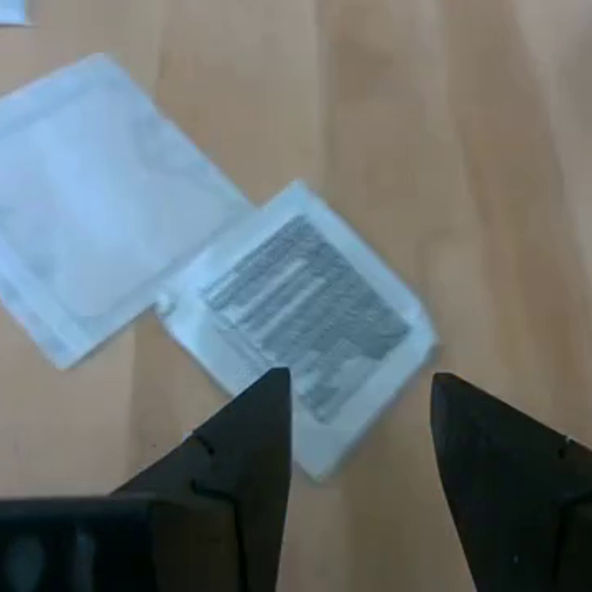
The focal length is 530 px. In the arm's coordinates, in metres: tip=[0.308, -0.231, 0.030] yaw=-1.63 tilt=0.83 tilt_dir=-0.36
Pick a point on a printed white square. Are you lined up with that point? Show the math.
Printed white square: at (306, 321)
Going straight down, the gripper lands at: (343, 409)
Offset right in the image ≈ -0.009 m
Offset up in the image ≈ 0.020 m
Image right, in the arm's axes = (cos(yaw), sin(yaw)) = (cos(-1.63), sin(-1.63)) = (-0.059, -0.998)
Image up, in the arm's axes = (-sin(yaw), cos(yaw)) = (0.998, -0.059)
Move = offset right · image right + offset up · image up = -0.009 · (-0.059, -0.998) + 0.020 · (0.998, -0.059) = (0.020, 0.008) m
Goal = tip + move = (0.308, -0.231) + (0.020, 0.008) = (0.328, -0.223) m
Length of the move = √(0.020² + 0.008²) = 0.022 m
Lined up (within 0.02 m)? 0.022 ≥ 0.02, so no
